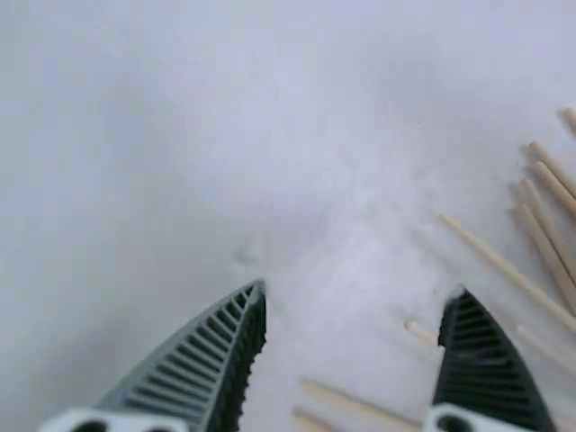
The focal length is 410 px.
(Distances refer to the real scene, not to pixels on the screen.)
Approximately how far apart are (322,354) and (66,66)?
215 mm

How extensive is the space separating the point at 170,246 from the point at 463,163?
157 mm

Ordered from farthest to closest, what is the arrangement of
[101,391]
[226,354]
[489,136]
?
[489,136] > [101,391] > [226,354]

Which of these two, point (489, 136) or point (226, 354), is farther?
point (489, 136)

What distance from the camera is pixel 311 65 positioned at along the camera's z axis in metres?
0.238

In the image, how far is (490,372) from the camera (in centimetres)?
9.1

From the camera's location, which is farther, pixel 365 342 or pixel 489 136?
pixel 489 136

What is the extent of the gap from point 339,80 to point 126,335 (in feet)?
0.573

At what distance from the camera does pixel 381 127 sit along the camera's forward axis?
0.733 feet

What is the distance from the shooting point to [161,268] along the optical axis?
0.196 m

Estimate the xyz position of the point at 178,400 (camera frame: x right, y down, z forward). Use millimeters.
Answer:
(-22, 37, 82)

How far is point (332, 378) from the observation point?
0.589ft

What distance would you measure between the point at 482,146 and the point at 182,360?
0.195 metres

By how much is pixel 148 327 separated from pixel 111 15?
7.53 inches

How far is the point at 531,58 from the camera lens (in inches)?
9.47

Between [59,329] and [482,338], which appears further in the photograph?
[59,329]

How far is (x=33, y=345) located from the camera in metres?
0.184

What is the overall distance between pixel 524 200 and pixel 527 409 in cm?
15.5

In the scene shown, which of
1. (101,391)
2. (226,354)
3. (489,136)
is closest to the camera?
(226,354)

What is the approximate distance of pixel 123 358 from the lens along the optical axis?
182mm

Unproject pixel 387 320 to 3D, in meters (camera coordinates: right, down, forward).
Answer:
(0.046, 0.048, 0.188)

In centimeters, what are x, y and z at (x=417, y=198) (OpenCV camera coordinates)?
(6.6, -0.9, 20.9)

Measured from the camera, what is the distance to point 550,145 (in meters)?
0.220
